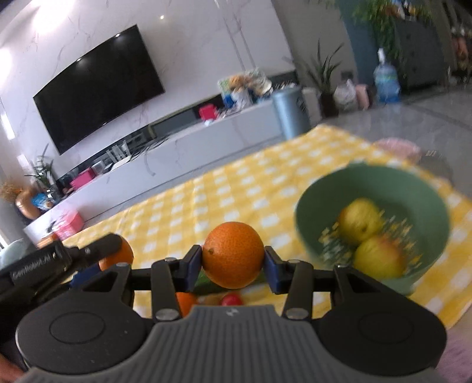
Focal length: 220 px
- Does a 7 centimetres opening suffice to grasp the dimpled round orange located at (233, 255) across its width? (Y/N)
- Y
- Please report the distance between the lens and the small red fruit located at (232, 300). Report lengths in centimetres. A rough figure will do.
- about 25 centimetres
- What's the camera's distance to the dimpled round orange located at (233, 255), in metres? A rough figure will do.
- about 0.12 metres
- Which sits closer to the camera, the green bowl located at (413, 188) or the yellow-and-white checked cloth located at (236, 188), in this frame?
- the green bowl
